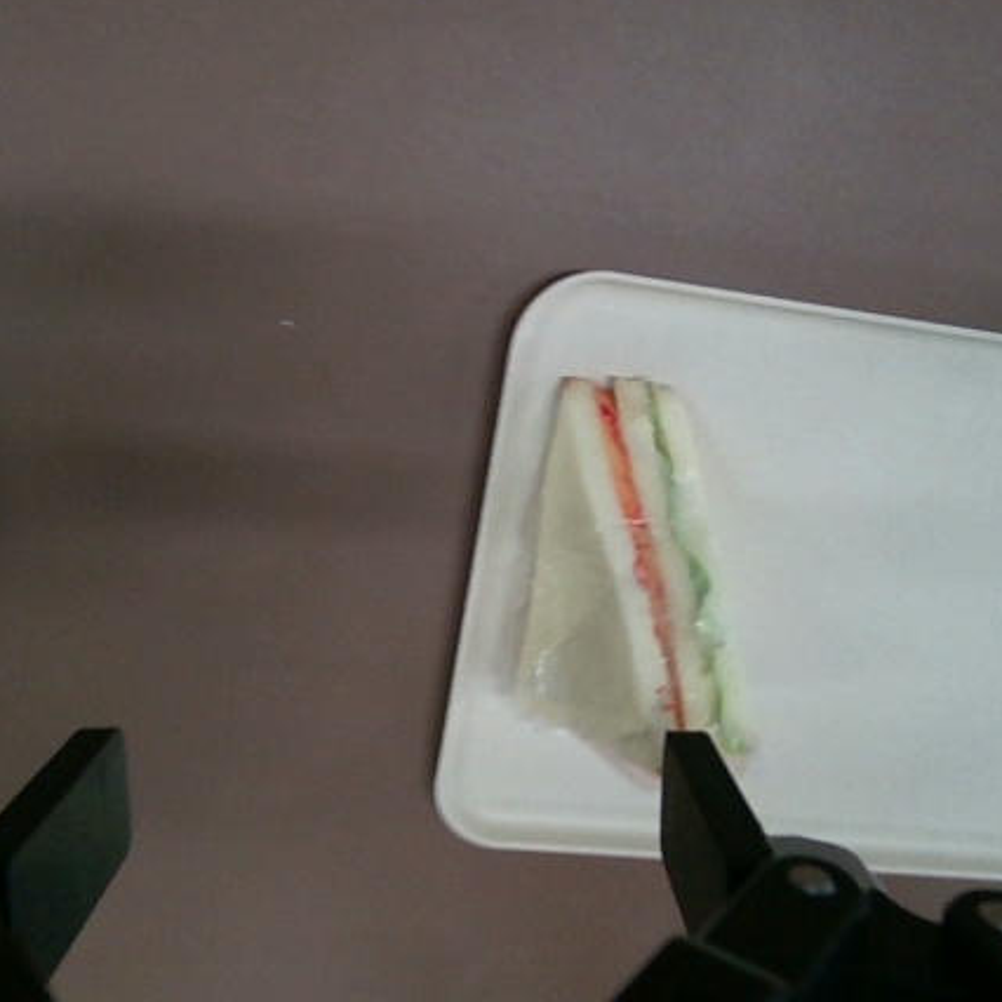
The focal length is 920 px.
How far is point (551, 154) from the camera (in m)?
0.341
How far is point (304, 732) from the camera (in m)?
0.409
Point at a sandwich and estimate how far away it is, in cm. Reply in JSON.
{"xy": [629, 659], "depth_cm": 31.4}
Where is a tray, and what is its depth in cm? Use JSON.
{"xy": [967, 518], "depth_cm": 40.2}
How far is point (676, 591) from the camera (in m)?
0.329
